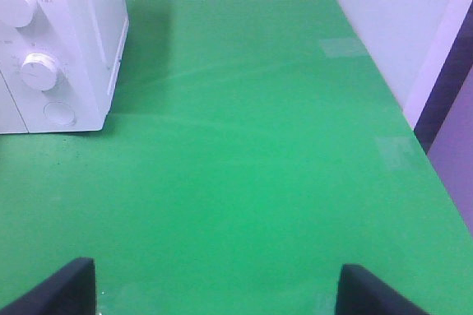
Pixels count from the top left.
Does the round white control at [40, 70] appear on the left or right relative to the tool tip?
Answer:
left
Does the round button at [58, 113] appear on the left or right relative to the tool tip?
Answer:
left
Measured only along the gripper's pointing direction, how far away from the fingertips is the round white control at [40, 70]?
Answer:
roughly 34.7 cm
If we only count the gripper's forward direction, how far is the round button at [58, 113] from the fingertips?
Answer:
roughly 39.1 cm
